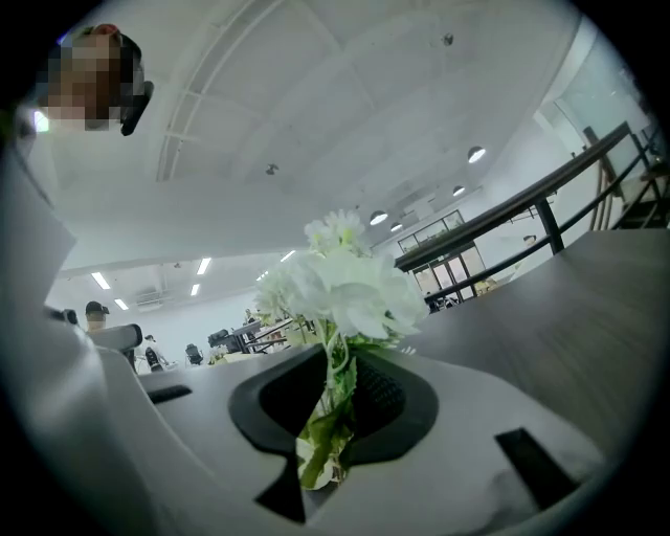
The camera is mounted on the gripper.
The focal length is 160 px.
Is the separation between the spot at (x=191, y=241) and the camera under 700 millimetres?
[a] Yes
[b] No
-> [b]
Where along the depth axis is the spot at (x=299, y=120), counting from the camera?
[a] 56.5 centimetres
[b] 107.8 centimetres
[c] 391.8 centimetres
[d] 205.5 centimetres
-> [d]
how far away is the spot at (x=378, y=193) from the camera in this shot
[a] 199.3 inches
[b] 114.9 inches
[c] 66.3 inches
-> [a]
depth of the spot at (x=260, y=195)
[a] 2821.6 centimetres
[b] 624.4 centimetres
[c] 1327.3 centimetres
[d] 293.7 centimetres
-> [d]
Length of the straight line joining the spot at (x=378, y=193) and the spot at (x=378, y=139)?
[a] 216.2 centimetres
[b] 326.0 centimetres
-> [a]
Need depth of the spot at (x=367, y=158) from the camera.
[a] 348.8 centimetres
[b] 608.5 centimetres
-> [a]
